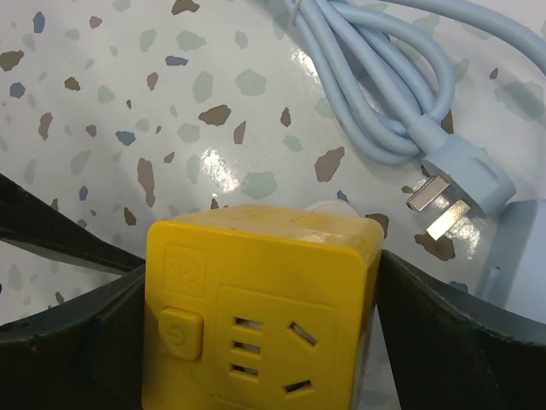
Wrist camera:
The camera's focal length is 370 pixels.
Input: Compared to the plug at pixel (x=461, y=193), how much farther from the lens is the spot at pixel (x=228, y=39)? Measure in inches. A rough figure will do. Leave out the unit.
Output: 3
Input: Give the pixel coordinates of a yellow socket cube.
Output: (x=255, y=332)
Input: How far does the desk at pixel (x=94, y=105) lie from the point of view of this shot? Measure in inches. A rough figure will do. Leave out the unit.
Output: 10
